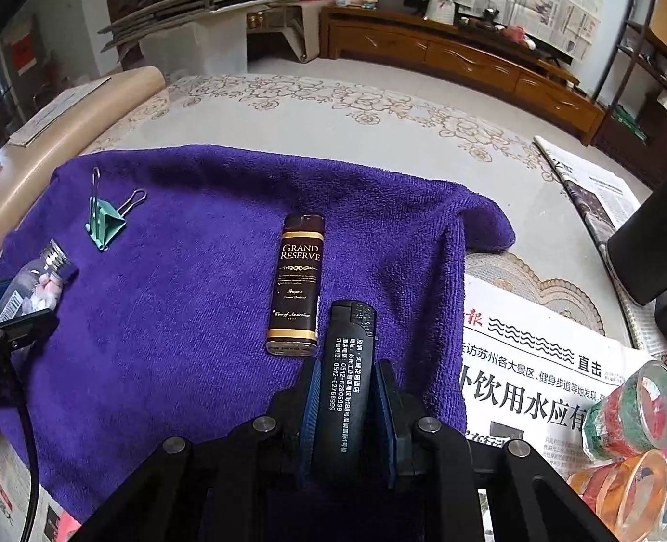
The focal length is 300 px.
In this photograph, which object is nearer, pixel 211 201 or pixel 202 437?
pixel 202 437

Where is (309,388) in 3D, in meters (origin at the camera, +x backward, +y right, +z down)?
(-0.094, -0.008, 0.039)

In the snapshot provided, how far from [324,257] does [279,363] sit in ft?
0.19

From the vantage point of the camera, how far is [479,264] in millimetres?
166

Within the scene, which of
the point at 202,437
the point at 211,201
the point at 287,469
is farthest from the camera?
the point at 211,201

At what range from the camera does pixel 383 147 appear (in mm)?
231

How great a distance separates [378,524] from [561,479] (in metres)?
0.07

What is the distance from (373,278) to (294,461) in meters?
0.10

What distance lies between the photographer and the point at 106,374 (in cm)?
11.7

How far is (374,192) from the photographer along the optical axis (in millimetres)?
153

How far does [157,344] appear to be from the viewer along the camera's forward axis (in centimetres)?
12.8

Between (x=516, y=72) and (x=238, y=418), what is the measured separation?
77.07 inches

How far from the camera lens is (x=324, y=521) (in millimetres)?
87

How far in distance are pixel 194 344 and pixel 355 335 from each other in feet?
0.26

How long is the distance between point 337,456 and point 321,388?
27 millimetres

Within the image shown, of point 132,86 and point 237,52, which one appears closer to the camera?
point 132,86

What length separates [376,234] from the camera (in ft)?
0.51

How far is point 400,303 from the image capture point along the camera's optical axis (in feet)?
0.45

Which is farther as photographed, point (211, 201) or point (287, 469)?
point (211, 201)

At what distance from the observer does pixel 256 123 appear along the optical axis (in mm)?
255

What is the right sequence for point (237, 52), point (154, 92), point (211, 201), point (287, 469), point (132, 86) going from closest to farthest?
1. point (287, 469)
2. point (211, 201)
3. point (132, 86)
4. point (154, 92)
5. point (237, 52)

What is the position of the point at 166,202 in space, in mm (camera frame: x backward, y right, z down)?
(-185, -119, -51)

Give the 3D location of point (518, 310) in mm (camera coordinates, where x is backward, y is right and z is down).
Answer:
(-148, 108, 22)
